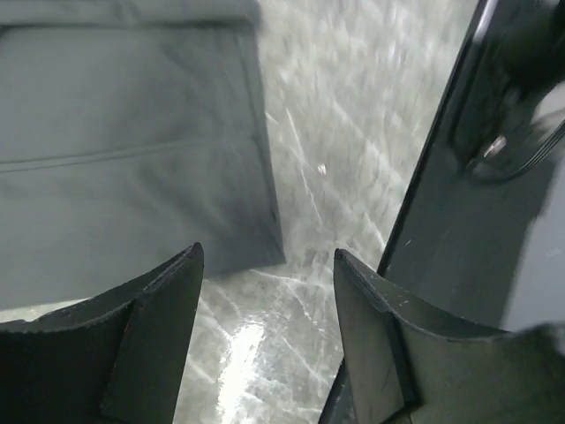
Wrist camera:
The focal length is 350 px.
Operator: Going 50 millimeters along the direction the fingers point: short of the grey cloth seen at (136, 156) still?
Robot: yep
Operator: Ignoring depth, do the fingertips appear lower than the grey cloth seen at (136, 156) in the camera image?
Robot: yep
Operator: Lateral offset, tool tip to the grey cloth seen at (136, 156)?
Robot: left 96 millimeters
